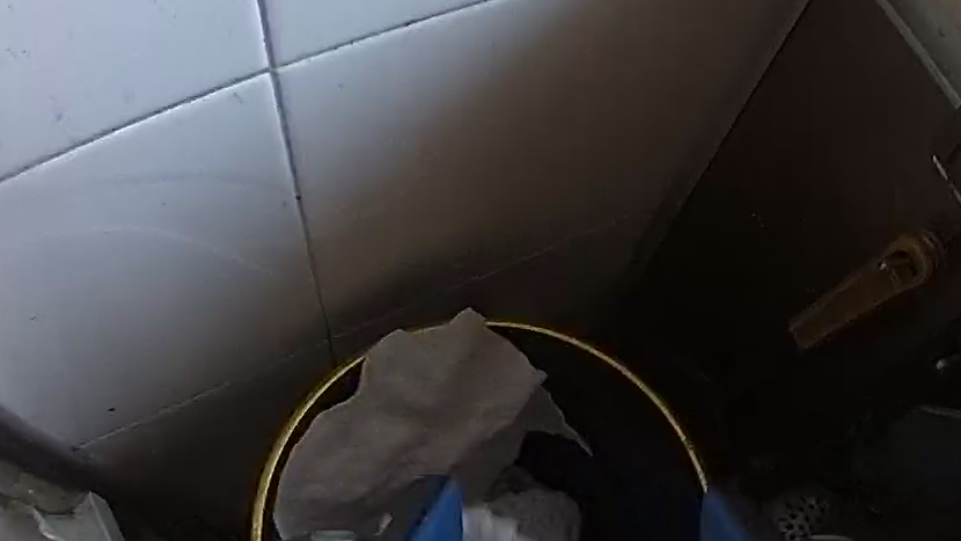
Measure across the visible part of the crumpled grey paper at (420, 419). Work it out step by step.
Physical span ≈ 14.0 cm
Edge pixels: (285, 461), (543, 383)
Span in pixels = √((543 - 285)² + (461 - 383)²) = 270 px
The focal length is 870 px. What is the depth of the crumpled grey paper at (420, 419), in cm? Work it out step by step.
Depth = focal length · physical span / span in pixels = 870 · 14.0 / 270 = 45.1 cm
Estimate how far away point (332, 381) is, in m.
0.409
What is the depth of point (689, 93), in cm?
41.2
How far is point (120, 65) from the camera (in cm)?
21.3
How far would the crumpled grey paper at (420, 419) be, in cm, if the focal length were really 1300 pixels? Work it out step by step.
Depth = focal length · physical span / span in pixels = 1300 · 14.0 / 270 = 67.4 cm
